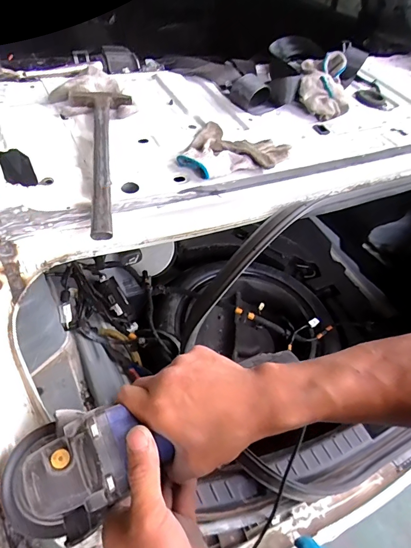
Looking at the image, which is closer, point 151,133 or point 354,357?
point 354,357

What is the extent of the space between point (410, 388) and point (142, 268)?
942 millimetres

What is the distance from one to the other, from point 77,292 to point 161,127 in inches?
21.43

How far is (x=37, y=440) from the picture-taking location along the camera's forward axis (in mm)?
340

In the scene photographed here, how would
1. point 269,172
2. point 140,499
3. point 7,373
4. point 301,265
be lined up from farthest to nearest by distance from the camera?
point 301,265 > point 269,172 > point 7,373 > point 140,499

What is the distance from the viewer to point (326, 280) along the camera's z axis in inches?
49.11

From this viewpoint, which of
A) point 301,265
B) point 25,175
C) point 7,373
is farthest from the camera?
point 301,265

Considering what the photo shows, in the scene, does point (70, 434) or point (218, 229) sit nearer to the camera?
point (70, 434)

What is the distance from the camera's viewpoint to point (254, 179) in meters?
0.53

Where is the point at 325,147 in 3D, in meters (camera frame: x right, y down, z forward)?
(0.219, -0.232, 0.673)

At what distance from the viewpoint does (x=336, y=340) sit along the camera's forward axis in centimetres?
110.5

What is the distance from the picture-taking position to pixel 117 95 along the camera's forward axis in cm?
61.3

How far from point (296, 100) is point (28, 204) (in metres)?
0.59

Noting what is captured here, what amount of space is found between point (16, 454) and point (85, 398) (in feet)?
1.95

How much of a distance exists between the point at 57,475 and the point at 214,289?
325 millimetres

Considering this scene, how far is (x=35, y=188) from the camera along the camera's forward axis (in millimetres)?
471

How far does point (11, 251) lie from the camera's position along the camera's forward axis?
0.44 metres

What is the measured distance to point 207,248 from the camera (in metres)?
1.28

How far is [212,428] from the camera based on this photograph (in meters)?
0.29

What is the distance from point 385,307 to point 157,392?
3.586 feet

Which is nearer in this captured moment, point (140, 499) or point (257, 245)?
point (140, 499)

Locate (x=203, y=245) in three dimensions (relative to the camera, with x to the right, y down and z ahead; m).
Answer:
(-0.006, -0.098, 1.275)

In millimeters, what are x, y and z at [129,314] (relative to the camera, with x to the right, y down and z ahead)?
(-230, 123, 1107)
